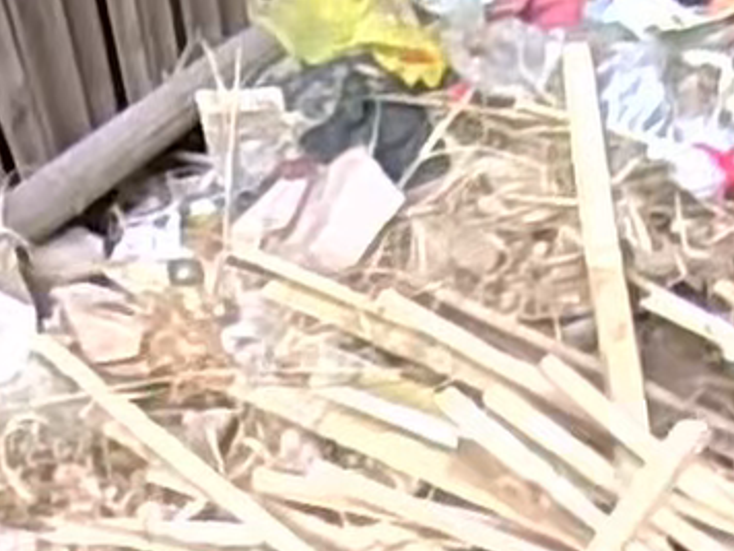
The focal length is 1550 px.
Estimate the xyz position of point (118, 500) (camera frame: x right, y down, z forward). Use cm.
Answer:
(-16.0, 14.5, 100.4)

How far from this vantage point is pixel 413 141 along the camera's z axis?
1.259 meters

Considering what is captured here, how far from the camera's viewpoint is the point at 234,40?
4.228 ft

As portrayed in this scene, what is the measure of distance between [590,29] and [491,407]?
0.488 m

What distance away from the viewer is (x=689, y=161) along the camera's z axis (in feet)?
3.799

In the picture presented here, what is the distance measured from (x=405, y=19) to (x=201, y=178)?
0.771ft

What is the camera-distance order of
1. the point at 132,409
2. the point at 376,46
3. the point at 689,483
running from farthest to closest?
the point at 376,46, the point at 132,409, the point at 689,483

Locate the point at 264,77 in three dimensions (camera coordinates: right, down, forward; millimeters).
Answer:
(-86, -168, 1323)

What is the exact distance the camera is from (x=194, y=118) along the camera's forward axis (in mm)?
1278

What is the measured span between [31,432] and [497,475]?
32.4 centimetres

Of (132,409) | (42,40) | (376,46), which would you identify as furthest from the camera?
(376,46)

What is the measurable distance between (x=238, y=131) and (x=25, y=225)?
202mm

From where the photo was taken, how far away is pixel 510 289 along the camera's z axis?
114.7 cm

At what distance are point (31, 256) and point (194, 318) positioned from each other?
5.05 inches

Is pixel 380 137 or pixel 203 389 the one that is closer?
pixel 203 389

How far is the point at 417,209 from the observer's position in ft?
3.955

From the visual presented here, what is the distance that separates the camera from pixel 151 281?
46.02 inches

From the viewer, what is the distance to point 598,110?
1.235 m

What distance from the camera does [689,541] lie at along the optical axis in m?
0.885

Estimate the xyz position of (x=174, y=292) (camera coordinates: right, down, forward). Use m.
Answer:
(-0.143, 0.012, 1.158)

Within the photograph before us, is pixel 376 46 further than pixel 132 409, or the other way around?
pixel 376 46

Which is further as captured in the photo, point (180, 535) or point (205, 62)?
point (205, 62)

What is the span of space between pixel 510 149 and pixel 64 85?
0.352 metres
